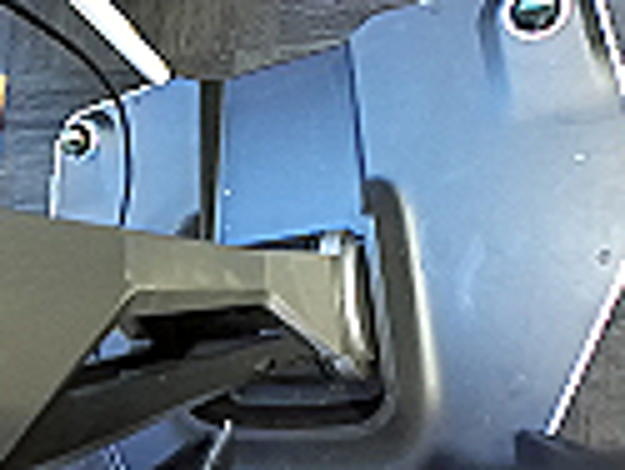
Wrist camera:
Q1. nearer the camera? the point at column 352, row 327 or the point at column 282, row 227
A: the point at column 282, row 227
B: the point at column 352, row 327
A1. B: the point at column 352, row 327

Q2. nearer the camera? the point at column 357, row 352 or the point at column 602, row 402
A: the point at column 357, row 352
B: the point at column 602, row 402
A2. A: the point at column 357, row 352

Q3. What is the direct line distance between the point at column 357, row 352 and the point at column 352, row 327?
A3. 2.2 centimeters

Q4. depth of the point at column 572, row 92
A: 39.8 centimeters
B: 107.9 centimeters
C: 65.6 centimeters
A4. A: 39.8 centimeters

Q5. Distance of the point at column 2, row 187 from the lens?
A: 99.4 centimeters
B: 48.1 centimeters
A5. A: 99.4 centimeters

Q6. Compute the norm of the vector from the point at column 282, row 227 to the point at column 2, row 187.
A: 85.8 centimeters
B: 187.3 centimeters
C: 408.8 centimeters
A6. A: 85.8 centimeters

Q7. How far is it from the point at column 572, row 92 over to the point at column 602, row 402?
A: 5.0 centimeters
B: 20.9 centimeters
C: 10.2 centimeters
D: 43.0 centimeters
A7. D: 43.0 centimeters

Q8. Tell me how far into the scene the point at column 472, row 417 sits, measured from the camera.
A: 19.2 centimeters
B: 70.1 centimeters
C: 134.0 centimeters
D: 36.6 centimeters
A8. D: 36.6 centimeters

